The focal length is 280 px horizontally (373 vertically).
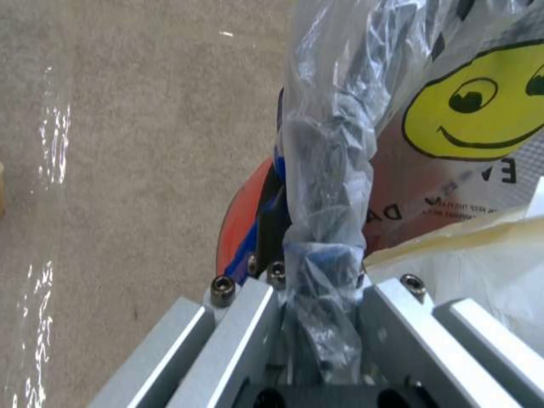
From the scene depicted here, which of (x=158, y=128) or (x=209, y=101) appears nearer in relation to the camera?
(x=158, y=128)

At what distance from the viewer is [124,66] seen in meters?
0.524

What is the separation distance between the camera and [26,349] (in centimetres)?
34.7

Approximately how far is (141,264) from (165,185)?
0.357 feet

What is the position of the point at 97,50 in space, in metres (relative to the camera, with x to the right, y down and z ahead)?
(-0.328, -0.215, 0.515)

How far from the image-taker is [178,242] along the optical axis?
45.5 centimetres

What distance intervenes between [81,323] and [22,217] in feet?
0.472

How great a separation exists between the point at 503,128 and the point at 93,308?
0.465 m

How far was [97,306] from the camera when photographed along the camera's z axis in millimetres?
387

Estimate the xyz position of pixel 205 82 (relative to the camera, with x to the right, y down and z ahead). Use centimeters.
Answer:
(-14.0, -19.0, 57.8)

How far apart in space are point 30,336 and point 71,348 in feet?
0.158

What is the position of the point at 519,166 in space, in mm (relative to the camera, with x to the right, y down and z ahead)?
(139, -16, 156)

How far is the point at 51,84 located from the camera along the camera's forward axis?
0.464m

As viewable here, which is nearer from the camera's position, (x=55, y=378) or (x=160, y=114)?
(x=55, y=378)

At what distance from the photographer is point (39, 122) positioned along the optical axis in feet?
1.440

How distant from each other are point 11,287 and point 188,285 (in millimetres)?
225

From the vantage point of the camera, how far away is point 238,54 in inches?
25.06

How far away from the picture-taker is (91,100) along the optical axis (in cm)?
48.0

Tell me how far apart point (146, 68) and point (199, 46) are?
124mm

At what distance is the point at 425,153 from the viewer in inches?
6.39

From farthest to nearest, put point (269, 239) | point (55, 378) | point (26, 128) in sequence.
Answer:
point (26, 128), point (55, 378), point (269, 239)

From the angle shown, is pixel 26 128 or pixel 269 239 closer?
pixel 269 239

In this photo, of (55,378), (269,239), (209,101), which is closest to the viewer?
(269,239)
